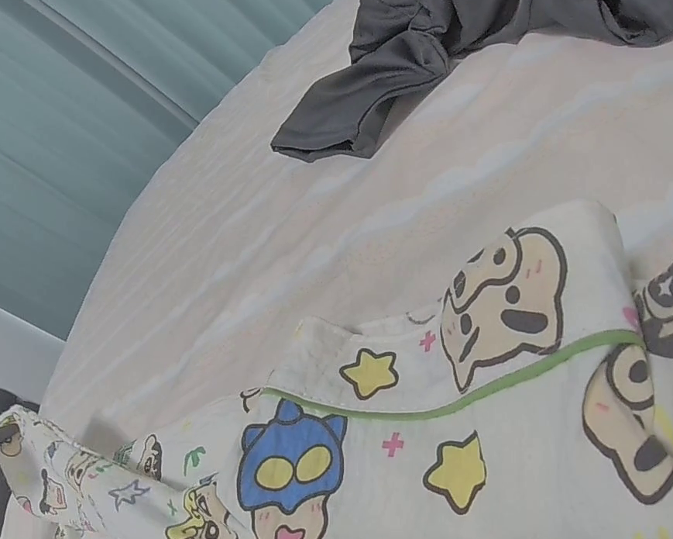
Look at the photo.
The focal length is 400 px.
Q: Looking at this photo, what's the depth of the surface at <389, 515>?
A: 10.0 centimeters
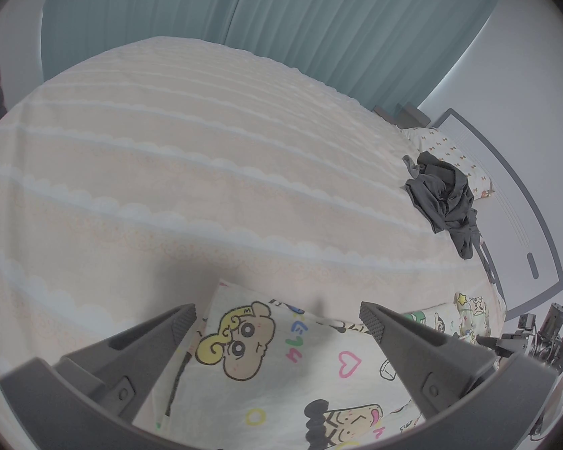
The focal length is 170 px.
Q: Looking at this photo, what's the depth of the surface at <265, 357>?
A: 9.0 centimeters
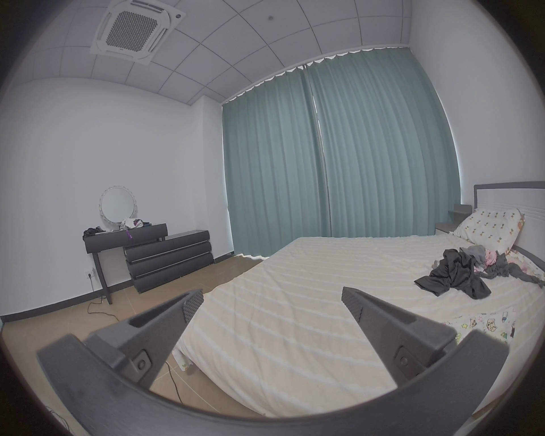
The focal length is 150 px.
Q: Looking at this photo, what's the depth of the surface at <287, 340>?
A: 36.0 centimeters
